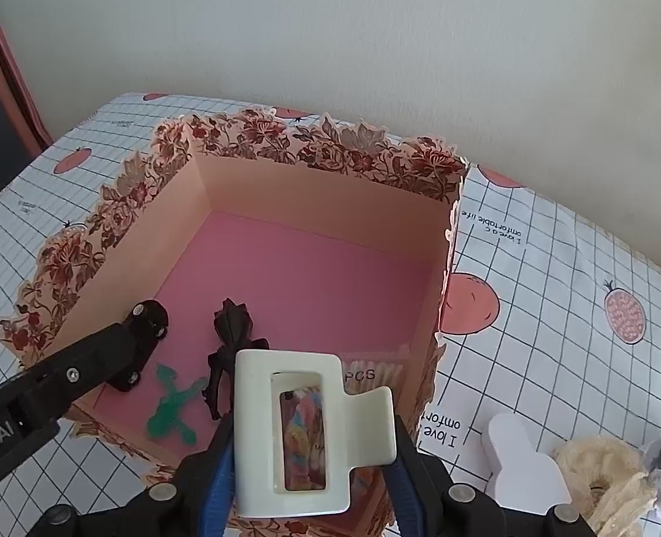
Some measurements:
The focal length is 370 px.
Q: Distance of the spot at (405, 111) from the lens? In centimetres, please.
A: 47.2 centimetres
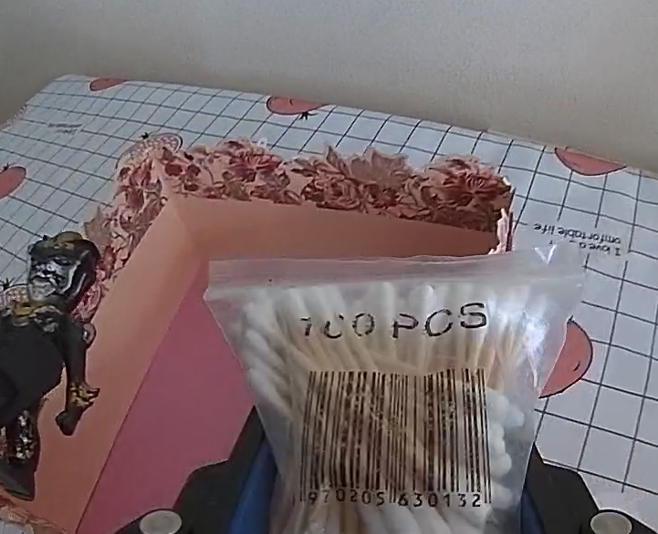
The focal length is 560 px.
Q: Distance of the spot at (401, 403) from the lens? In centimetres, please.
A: 9.6 centimetres
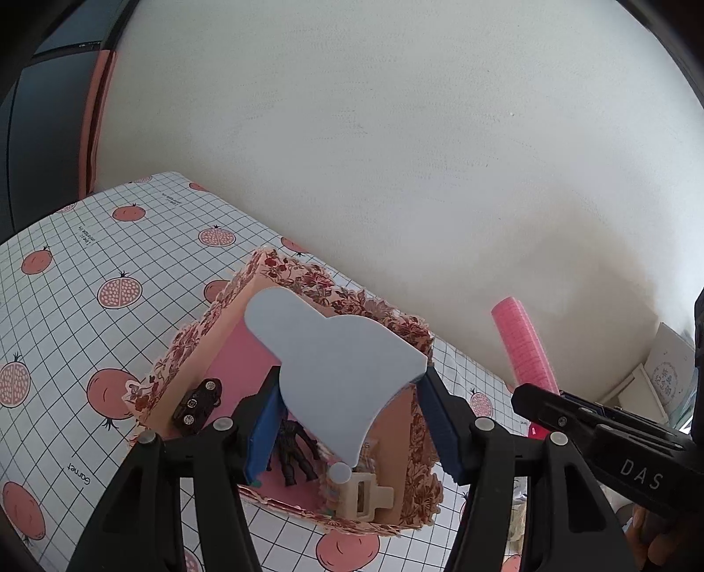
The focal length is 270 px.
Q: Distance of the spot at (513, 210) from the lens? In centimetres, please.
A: 42.4 centimetres
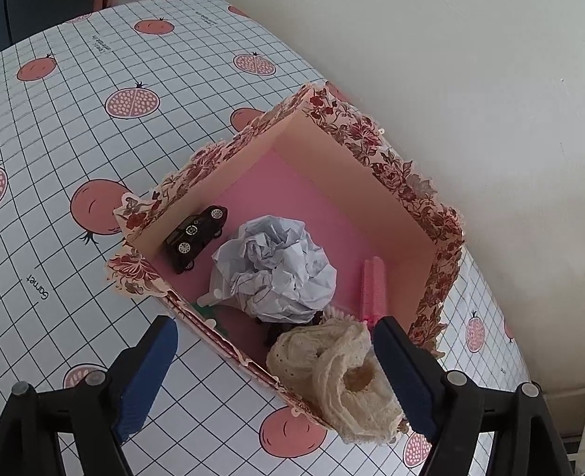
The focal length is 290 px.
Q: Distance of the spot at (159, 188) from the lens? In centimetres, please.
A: 15.2 centimetres
